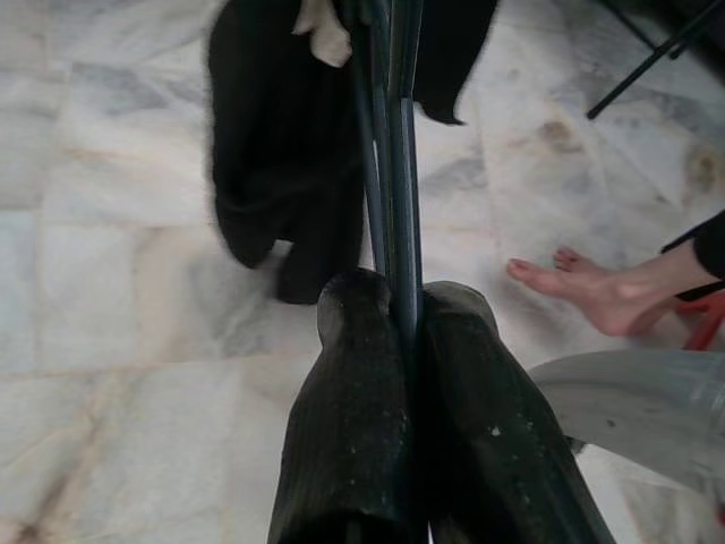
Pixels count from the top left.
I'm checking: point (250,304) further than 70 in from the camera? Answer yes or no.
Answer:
No
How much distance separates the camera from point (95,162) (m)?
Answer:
Around 0.830 m
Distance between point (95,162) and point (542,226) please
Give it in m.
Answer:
Around 0.893 m
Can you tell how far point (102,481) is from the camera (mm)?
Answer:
Around 663 mm
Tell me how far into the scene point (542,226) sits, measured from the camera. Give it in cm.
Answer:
Around 99.3 cm
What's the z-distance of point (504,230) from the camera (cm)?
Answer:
Around 96.3 cm
